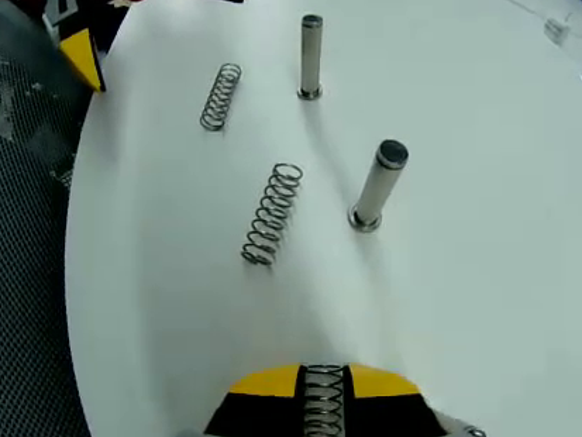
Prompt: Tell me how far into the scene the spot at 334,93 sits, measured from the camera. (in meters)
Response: 0.187 meters

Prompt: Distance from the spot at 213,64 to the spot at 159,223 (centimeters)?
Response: 13.4 centimeters

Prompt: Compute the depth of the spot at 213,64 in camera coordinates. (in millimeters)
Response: 206 millimeters

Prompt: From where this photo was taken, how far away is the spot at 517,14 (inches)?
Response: 10.9 inches

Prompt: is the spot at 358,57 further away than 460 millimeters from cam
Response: nope

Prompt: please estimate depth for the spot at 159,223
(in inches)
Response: 6.1 inches

